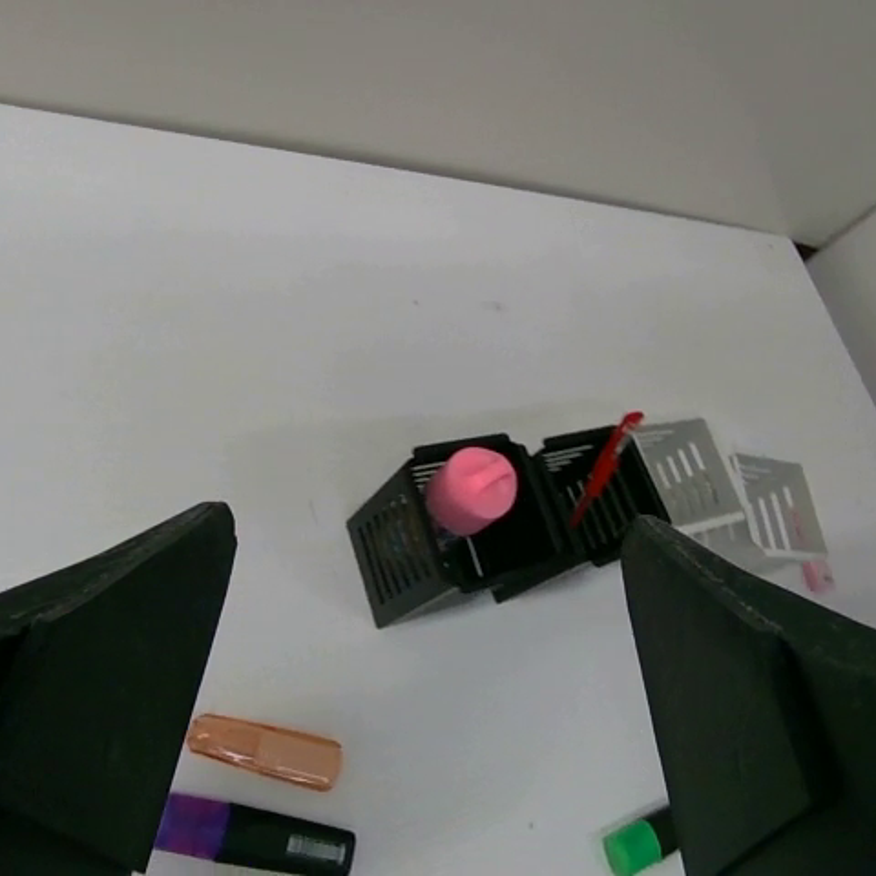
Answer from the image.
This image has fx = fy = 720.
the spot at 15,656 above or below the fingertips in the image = below
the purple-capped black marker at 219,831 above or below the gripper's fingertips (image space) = below
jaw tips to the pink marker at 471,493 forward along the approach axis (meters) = 0.137
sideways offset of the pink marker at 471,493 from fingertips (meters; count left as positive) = -0.015
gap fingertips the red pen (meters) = 0.344
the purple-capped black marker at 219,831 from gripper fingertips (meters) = 0.293
